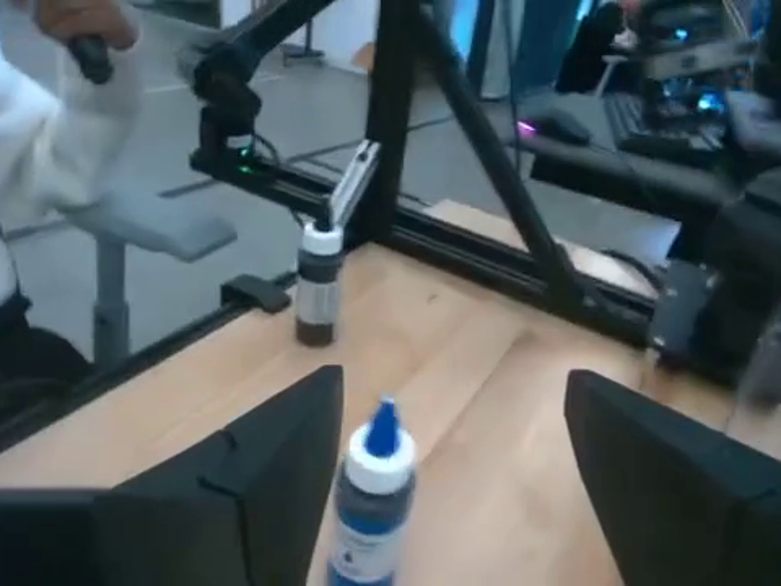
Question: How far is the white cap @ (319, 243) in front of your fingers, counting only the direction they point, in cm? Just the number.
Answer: 26.8

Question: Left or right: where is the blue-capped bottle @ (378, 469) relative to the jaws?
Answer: left

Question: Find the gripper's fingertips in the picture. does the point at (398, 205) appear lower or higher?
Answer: higher

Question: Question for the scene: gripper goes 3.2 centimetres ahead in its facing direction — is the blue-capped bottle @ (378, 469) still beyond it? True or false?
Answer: true

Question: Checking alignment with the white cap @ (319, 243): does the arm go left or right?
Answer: left

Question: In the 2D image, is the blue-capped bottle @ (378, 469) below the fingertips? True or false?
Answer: true

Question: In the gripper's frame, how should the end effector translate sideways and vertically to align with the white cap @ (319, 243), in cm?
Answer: 7.9 left / 4.1 down

